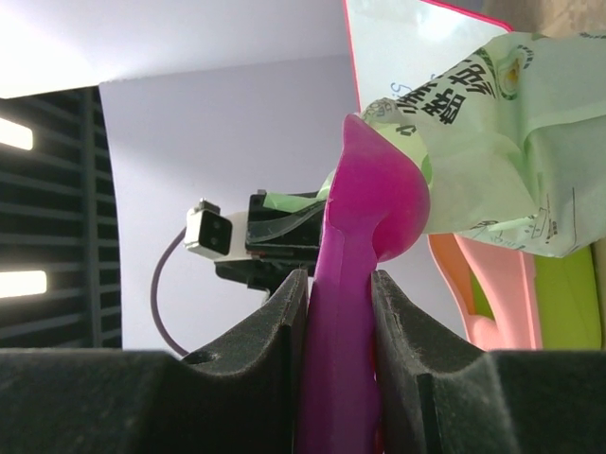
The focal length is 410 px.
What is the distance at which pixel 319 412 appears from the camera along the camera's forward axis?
3.82 inches

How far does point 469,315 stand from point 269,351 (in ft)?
2.022

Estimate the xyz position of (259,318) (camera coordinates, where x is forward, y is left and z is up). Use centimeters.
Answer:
(9.7, 1.0, -2.1)

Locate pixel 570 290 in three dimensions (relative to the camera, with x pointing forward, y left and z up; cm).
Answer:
(39.3, -27.4, -6.6)

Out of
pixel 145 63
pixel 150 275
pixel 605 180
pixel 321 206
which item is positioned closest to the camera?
pixel 605 180

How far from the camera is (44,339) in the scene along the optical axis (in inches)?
89.90

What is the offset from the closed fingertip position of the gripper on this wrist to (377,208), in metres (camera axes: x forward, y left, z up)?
(0.021, -0.017, 0.025)

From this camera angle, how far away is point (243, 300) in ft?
3.400

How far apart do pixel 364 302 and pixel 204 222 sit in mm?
329

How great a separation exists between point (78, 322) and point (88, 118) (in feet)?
4.057

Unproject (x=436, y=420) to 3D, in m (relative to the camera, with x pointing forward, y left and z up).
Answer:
(0.052, -0.018, -0.026)

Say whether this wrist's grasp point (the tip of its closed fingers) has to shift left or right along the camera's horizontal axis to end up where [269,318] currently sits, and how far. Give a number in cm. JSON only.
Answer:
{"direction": "left", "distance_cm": 2.1}

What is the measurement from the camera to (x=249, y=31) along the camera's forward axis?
90.1cm

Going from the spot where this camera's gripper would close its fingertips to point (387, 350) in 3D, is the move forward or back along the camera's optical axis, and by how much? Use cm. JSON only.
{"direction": "back", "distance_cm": 6.2}

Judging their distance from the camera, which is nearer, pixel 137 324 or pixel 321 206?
pixel 321 206

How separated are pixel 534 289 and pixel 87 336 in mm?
2721

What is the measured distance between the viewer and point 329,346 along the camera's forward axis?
0.109 meters

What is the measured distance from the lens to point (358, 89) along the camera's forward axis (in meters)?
0.827

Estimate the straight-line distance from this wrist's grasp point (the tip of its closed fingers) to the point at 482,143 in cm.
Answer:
14.1

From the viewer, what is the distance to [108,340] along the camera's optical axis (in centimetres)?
272.6

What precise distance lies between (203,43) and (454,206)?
0.864 metres

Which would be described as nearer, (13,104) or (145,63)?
(145,63)

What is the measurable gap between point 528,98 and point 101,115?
3.000 m

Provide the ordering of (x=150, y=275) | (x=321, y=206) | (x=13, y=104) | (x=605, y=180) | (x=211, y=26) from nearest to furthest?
(x=605, y=180) → (x=321, y=206) → (x=211, y=26) → (x=150, y=275) → (x=13, y=104)

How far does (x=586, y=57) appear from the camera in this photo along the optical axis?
22.4 cm

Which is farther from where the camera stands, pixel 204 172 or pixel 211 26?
pixel 204 172

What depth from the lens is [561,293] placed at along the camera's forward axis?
1.284 feet
